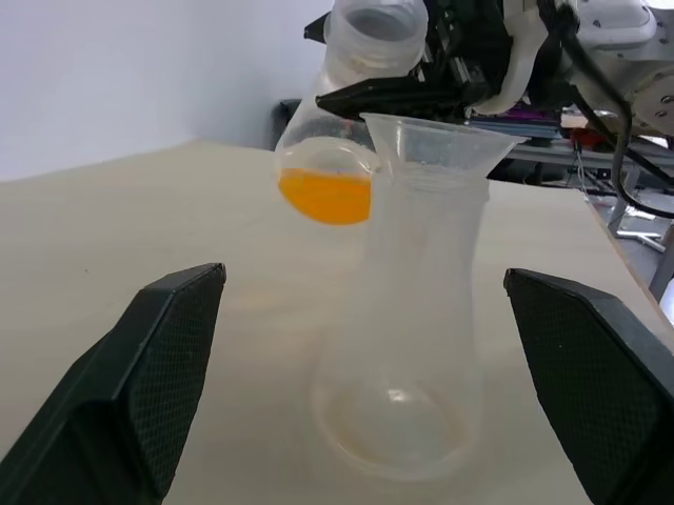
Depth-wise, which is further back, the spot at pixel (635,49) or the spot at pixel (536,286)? spot at pixel (635,49)
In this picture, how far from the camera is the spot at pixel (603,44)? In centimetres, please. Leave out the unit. 21.7
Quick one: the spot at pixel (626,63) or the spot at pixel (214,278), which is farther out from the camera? spot at pixel (626,63)
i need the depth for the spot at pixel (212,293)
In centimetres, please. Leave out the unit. 9.4
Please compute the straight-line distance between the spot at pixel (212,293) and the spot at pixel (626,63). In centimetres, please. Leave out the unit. 25.3
